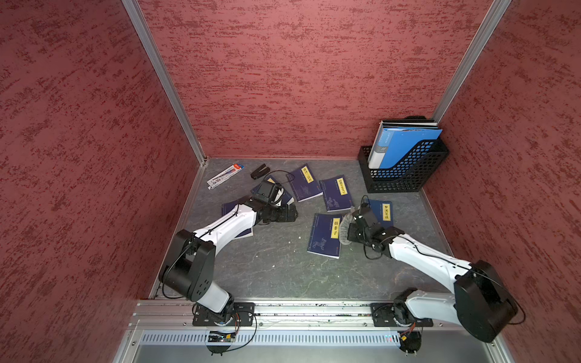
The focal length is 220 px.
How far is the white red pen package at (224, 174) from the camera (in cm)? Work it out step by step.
Real size ≈ 20.6 cm
Edges: (207, 185), (241, 164)
Size in the image = √((241 − 207)² + (185 − 164)²) = 40 px
Distance = focal length × real size / size in the image = 220 × 20.6 / 40 = 113.3 cm
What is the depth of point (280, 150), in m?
1.226
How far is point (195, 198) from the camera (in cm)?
108.0
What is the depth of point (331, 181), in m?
1.126
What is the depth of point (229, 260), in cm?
87.9
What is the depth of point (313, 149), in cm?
121.4
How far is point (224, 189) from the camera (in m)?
1.099
